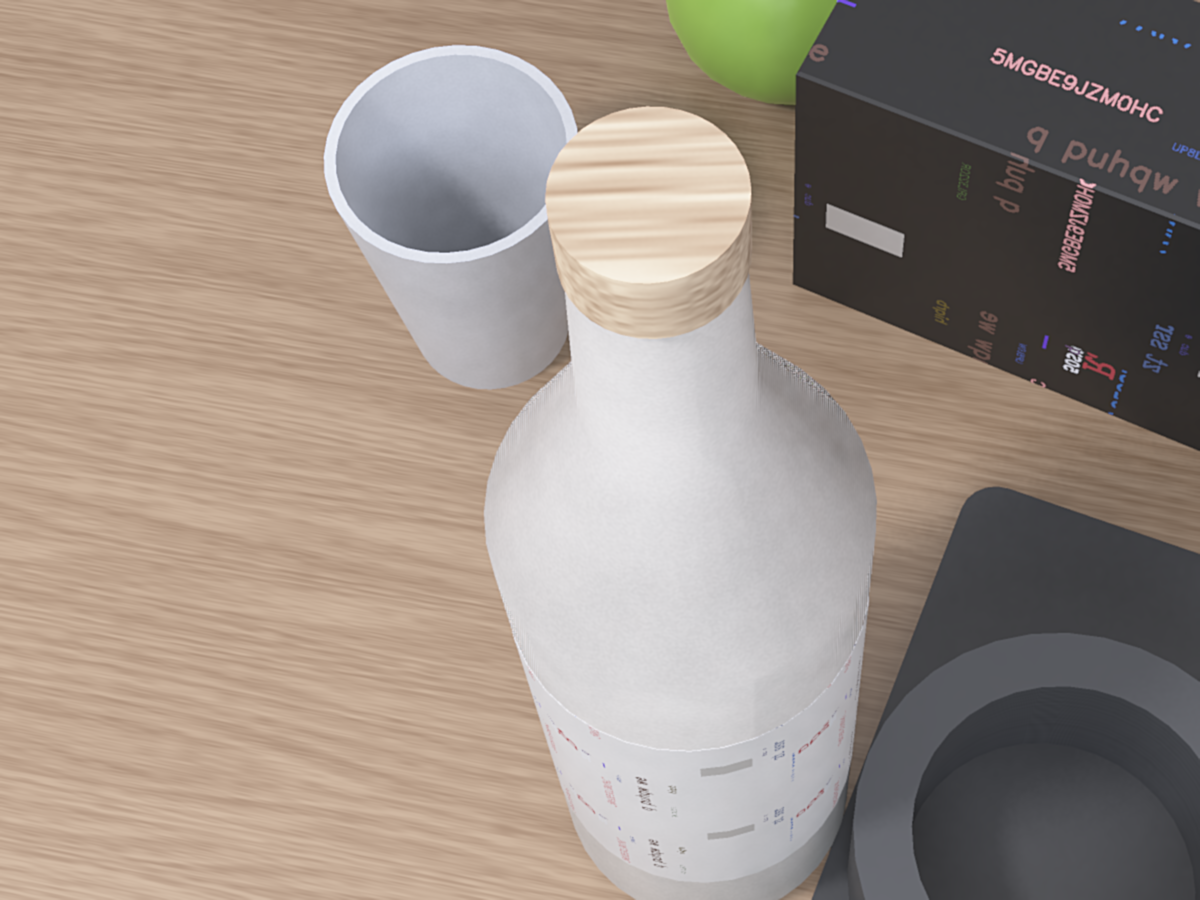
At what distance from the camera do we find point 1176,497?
0.614m

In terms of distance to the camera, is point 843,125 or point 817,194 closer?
point 843,125

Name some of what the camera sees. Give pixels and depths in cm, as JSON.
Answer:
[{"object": "cup", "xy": [458, 189], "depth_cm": 63.2}]

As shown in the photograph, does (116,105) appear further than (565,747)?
Yes

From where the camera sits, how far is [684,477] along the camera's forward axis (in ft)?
1.208

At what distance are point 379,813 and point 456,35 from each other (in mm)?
256

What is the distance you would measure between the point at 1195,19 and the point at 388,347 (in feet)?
0.821

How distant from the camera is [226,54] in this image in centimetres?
70.3

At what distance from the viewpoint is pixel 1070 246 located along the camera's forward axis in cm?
55.9

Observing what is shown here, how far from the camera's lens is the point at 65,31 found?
0.711 metres

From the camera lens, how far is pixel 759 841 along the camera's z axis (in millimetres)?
511

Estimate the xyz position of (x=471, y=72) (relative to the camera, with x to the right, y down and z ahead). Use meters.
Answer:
(-0.035, -0.102, 0.589)

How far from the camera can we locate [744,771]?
17.94 inches

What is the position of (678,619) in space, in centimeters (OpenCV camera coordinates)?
(1.4, 3.0, 39.1)

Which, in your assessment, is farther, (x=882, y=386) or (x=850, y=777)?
(x=882, y=386)

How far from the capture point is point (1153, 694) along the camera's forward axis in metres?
0.540

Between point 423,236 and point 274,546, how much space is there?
10.1 centimetres

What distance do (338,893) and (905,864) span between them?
0.156 metres
